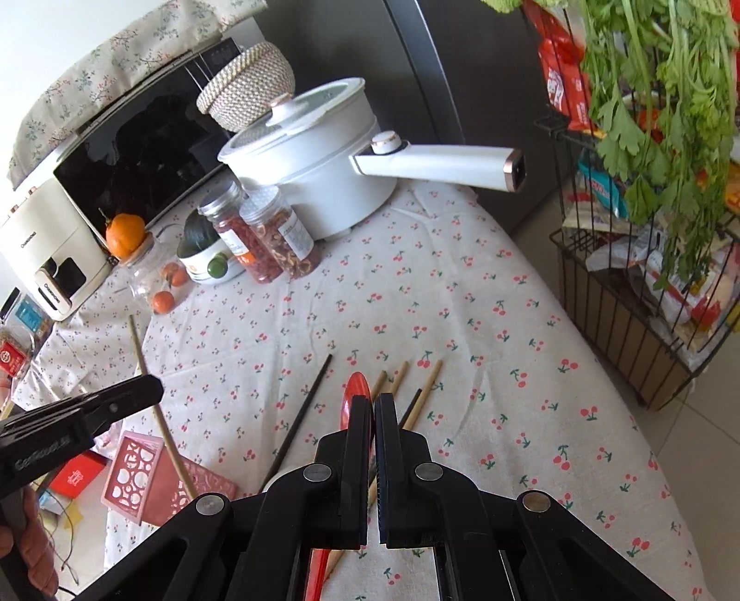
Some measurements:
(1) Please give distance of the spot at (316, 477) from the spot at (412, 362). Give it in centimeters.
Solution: 24.1 centimeters
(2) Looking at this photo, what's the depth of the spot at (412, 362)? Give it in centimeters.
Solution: 31.1 centimeters
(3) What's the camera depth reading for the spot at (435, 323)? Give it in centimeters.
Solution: 33.0 centimeters
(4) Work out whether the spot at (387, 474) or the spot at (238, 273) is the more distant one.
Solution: The spot at (238, 273)
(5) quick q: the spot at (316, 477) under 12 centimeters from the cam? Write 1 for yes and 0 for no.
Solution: 1
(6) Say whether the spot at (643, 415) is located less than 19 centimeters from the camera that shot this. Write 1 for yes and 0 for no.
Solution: 0
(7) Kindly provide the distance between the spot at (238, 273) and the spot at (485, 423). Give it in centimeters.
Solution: 44.6 centimeters
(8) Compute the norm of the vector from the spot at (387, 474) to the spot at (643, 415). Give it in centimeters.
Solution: 57.9 centimeters
